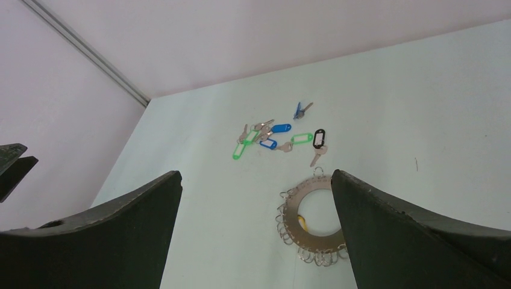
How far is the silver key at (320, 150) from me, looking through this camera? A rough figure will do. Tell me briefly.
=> Looks like 52 centimetres.
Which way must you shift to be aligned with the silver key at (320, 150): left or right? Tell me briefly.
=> Easy: right.
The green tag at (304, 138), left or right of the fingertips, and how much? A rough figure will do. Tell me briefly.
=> Best guess: 10 centimetres right.
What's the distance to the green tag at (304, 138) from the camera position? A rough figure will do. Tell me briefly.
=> Roughly 55 centimetres from the viewpoint.
